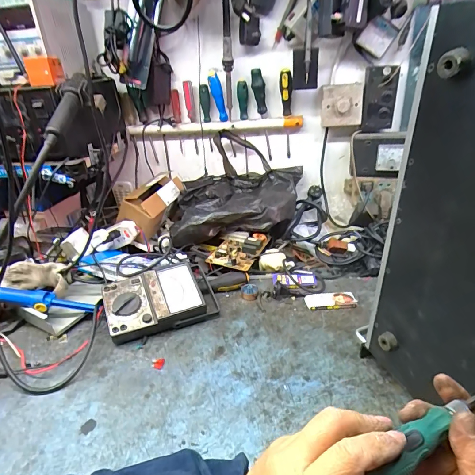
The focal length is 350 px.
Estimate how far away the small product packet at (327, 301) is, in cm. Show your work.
Edge pixels: (305, 302), (357, 300)
Real span across the view ~ 10.0 cm
Span in pixels = sqrt((357 - 305)**2 + (302 - 300)**2) = 52 px
Distance = focal length * real span / span in pixels = 350 * 10.0 / 52 = 67.3 cm
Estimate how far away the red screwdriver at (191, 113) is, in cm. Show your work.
Edge pixels: (186, 80), (196, 154)
Real span across the view ~ 18.4 cm
Span in pixels = sqrt((196 - 186)**2 + (154 - 80)**2) = 75 px
Distance = focal length * real span / span in pixels = 350 * 18.4 / 75 = 85.9 cm
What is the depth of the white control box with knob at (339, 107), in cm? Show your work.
Edge pixels: (342, 84), (342, 127)
Real span across the view ~ 9.5 cm
Span in pixels = 127 - 84 = 43 px
Distance = focal length * real span / span in pixels = 350 * 9.5 / 43 = 77.3 cm
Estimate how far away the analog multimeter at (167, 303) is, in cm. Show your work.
Edge pixels: (106, 320), (212, 291)
Real span across the view ~ 20.5 cm
Span in pixels = sqrt((212 - 106)**2 + (320 - 291)**2) = 110 px
Distance = focal length * real span / span in pixels = 350 * 20.5 / 110 = 65.2 cm
